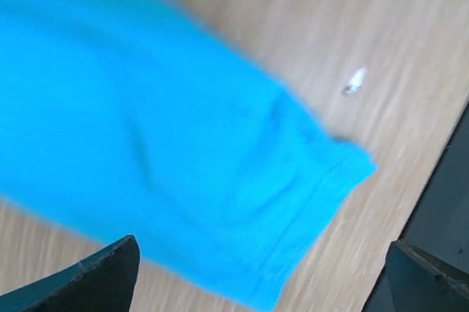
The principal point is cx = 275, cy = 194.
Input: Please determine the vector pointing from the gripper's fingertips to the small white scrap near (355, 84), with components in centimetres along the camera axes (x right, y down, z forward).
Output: [6.5, -10.3, 16.9]
